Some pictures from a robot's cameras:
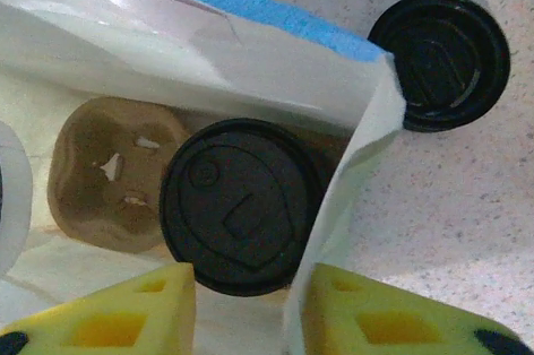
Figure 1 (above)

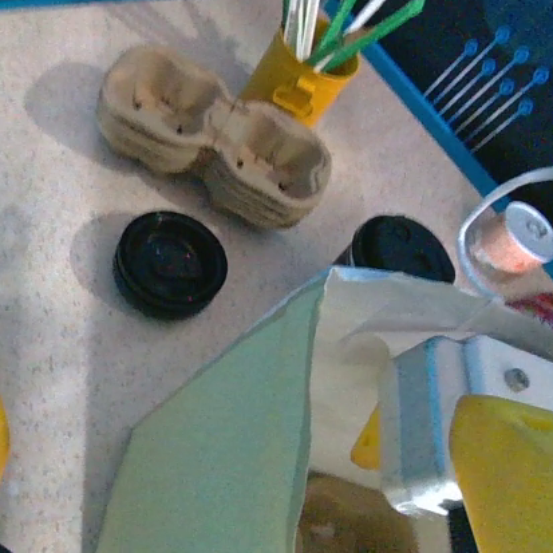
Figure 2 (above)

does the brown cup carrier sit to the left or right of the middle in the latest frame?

left

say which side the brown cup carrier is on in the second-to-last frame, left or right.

left

